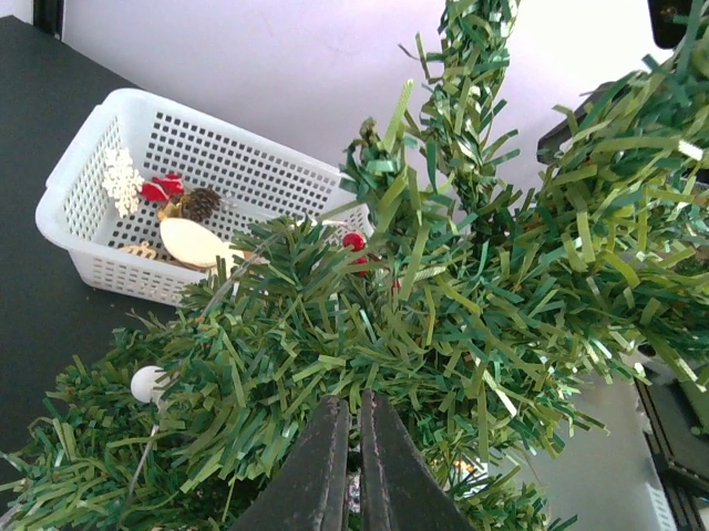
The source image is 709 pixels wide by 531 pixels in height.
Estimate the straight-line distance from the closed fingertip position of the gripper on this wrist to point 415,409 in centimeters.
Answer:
4.9

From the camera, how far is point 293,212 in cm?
63.7

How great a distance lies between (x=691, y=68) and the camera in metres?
0.07

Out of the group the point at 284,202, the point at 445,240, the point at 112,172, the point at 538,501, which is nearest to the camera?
the point at 445,240

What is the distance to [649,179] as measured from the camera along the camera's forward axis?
83mm

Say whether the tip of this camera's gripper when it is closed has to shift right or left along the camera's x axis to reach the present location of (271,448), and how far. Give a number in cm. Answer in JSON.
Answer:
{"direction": "left", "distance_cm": 2.4}

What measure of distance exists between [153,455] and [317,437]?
13.7cm

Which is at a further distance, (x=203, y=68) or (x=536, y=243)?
(x=203, y=68)

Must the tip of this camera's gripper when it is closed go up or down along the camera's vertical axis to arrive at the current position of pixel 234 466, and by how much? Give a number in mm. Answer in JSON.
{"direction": "down", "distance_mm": 20}

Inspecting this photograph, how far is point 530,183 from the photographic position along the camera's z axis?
77.2 centimetres

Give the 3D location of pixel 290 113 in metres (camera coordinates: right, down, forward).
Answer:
(-0.112, -0.269, 0.753)

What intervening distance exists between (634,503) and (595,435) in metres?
0.10

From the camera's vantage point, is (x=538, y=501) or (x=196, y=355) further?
(x=538, y=501)

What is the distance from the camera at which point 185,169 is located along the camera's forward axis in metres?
0.56

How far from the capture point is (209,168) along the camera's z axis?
1.879 feet

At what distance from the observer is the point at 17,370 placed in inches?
14.62

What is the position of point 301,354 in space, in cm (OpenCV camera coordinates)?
(-1.6, 2.5, 12.9)

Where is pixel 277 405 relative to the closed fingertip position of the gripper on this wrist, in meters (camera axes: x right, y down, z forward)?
(-0.023, 0.006, 0.028)

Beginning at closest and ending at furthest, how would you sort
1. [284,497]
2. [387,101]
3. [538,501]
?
[284,497] → [538,501] → [387,101]

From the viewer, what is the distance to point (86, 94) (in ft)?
2.05

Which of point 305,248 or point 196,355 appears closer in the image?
point 196,355

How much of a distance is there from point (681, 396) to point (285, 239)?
123.46 inches

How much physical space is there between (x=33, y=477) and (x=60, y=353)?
11.74 inches

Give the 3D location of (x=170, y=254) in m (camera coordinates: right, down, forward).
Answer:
(-0.215, -0.016, 0.503)

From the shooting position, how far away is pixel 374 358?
0.13 meters

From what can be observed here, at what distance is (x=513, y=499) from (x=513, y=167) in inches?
27.53
